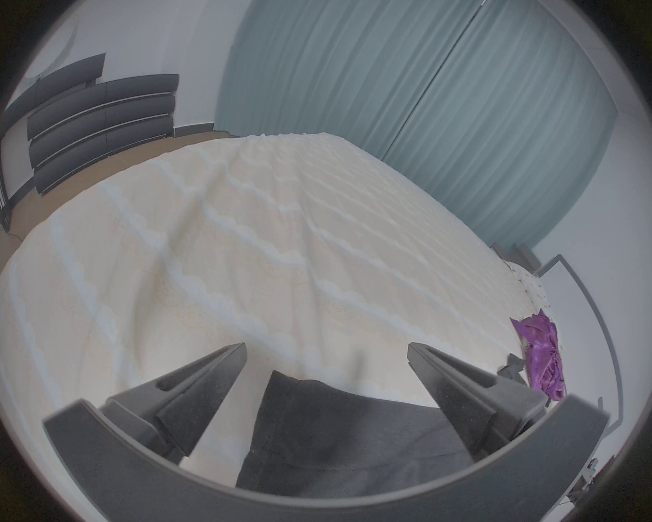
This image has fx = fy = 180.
In the real scene, the spot at column 329, row 224 and the spot at column 306, row 263 are separated by 0.09m, point to point.
The depth of the spot at column 401, row 253 is 0.28m.
Of the two, the spot at column 329, row 224 and the spot at column 306, row 263, the one nearest the camera is the spot at column 306, row 263.
From the viewpoint of this photo, the spot at column 351, row 105 is 1.01m away.
Checking the spot at column 469, row 169 against the spot at column 195, row 377, the one with less depth is the spot at column 195, row 377.
Going straight from the spot at column 278, row 402 to the spot at column 195, row 377 covers 0.05m.
From where the picture was taken, the spot at column 278, row 402 is about 0.08m away.
The spot at column 401, row 253 and the spot at column 469, row 169 are 1.38m apart.
